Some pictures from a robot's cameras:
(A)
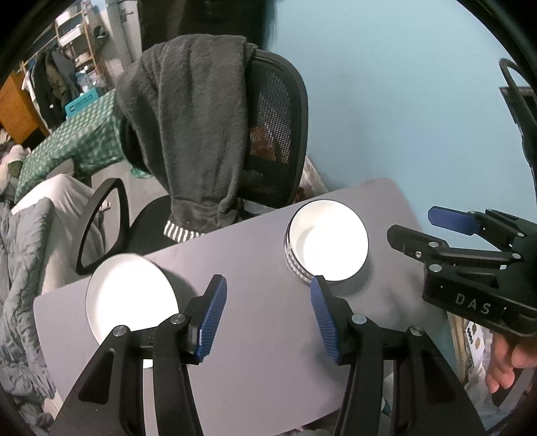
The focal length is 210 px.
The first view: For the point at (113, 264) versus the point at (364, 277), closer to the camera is the point at (113, 264).
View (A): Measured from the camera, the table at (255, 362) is 0.26 metres away.
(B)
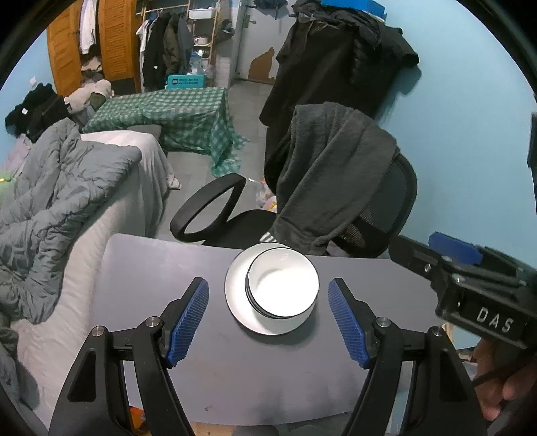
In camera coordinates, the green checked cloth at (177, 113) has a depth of 1.15 metres.
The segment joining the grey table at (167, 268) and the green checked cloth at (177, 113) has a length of 1.22 metres.
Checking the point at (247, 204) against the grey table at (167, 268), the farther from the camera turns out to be the point at (247, 204).
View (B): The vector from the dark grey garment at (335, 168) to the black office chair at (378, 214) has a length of 0.18 metres.
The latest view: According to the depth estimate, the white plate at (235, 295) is 0.34 metres from the camera.
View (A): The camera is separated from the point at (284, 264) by 0.33 metres.
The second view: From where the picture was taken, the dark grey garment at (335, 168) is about 0.51 metres away.
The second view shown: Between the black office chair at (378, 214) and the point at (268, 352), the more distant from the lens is the black office chair at (378, 214).
